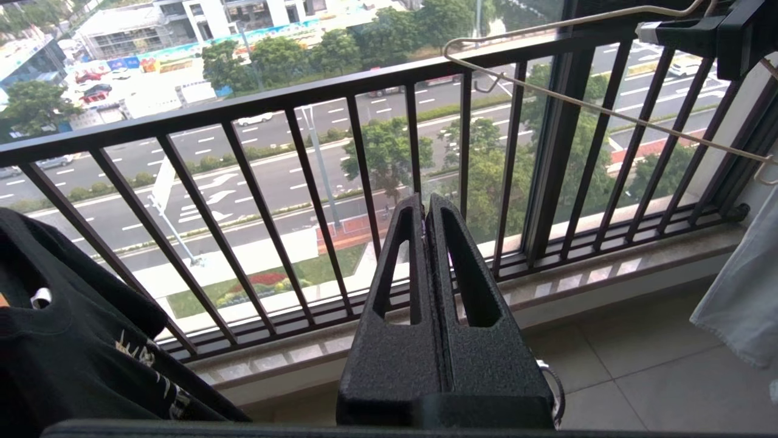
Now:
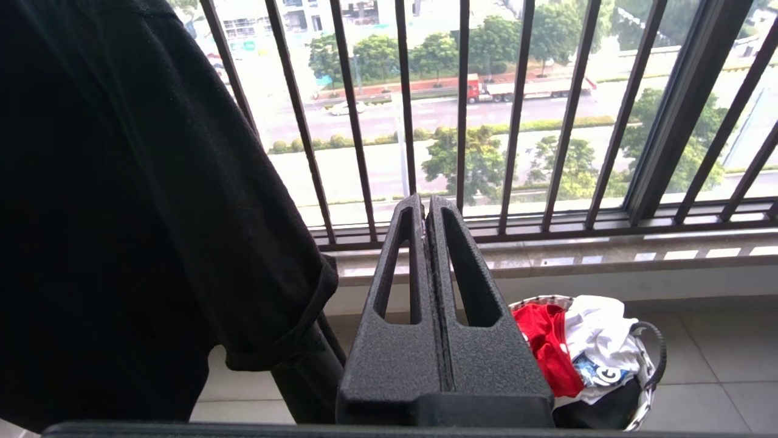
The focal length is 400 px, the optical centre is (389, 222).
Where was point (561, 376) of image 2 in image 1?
hidden
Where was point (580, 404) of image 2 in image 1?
out of view
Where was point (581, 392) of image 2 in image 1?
out of view
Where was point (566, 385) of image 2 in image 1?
out of view
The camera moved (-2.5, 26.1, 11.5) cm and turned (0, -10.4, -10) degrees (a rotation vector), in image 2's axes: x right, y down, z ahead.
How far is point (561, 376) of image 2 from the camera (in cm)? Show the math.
In image 1: hidden, so can't triangulate
Estimated depth: about 79.5 cm
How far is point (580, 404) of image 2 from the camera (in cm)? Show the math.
In image 1: out of view, so can't triangulate
Estimated depth: about 78.8 cm
